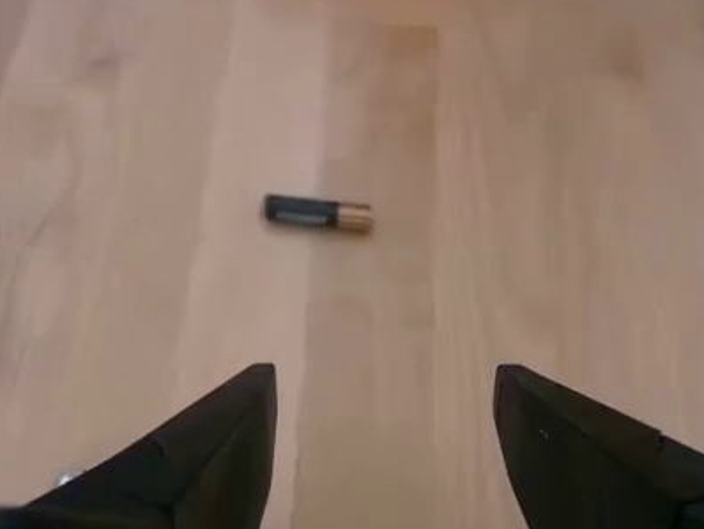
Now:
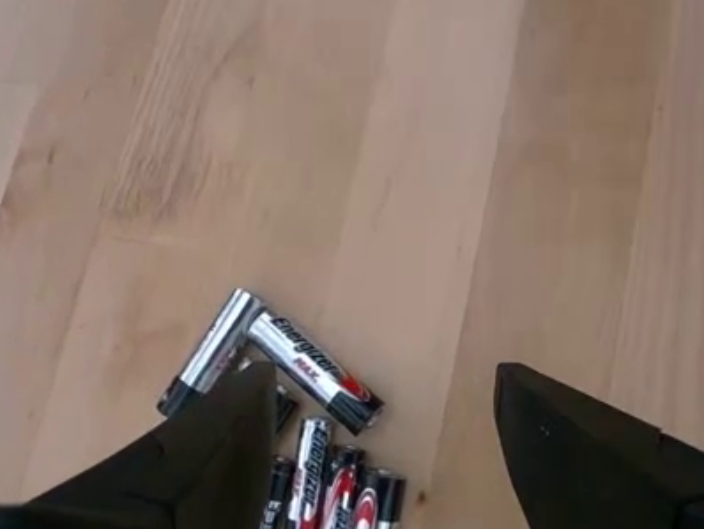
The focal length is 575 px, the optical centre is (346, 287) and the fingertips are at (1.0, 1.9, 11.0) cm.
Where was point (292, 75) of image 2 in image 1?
[108, 249]
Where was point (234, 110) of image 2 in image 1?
[49, 287]
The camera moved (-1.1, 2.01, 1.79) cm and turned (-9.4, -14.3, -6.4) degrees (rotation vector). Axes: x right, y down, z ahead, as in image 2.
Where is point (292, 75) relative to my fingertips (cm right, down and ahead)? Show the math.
Same point in image 1: (108, 249)
Lens distortion: small
Without the rotation = (108, 249) rotated by (9.4, 14.3, 6.4) degrees = (270, 140)
Parallax in y = 140 - 75 = 65 px
Pixels from centre = 140 - 287 = -147 px
Depth = (focal length * move down - pixels from centre * move ahead) / parallax = (575 * 2.01 - (-147) * 1.79) / 65 = (1155.75 - (-263.13)) / 65 = 1418.88 / 65 = 21.8 cm
Right of the camera = (x - centre x) * depth / focal length = (292 - 346) * 21.8 / 575 = -2.0 cm
Down from the camera = (y - centre y) * depth / focal length = (75 - 287) * 21.8 / 575 = -8.0 cm
From the fingertips = (right, down, depth) - fingertips = (-2.0, -8.0, 21.8) - (1.0, 1.9, 11.0) = (-3.0, -9.9, 10.8) cm
Is that point where the fingertips would close? no
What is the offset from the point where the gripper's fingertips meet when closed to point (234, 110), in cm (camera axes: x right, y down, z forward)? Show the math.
Same point in image 1: (49, 287)
Lens distortion: small
Without the rotation = (49, 287) rotated by (9.4, 14.3, 6.4) degrees = (216, 172)
Parallax in y = 172 - 110 = 62 px
Pixels from centre = 172 - 287 = -115 px
Depth = (focal length * move down - pixels from centre * move ahead) / parallax = (575 * 2.01 - (-115) * 1.79) / 62 = (1155.75 - (-205.85)) / 62 = 1361.6 / 62 = 22.0 cm
Right of the camera = (x - centre x) * depth / focal length = (234 - 346) * 22.0 / 575 = -4.3 cm
Down from the camera = (y - centre y) * depth / focal length = (110 - 287) * 22.0 / 575 = -6.8 cm
From the fingertips = (right, down, depth) - fingertips = (-4.3, -6.8, 22.0) - (1.0, 1.9, 11.0) = (-5.3, -8.7, 11.0) cm
Is that point where the fingertips would close? no
